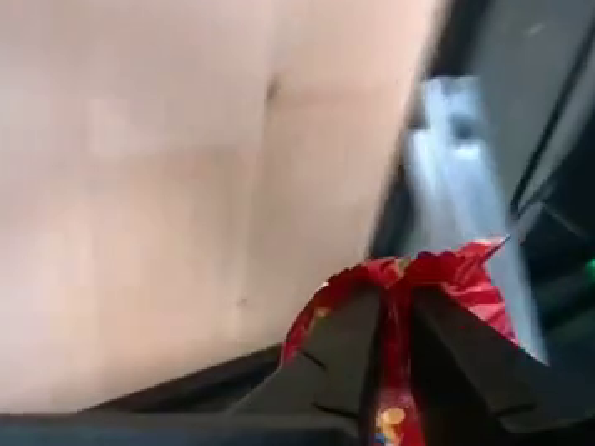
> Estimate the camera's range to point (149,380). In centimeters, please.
18 cm
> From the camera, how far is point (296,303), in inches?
8 in
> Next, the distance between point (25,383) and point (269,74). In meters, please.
0.11 m
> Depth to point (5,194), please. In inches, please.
5 in
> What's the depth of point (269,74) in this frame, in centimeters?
13 cm
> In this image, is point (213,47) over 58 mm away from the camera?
yes
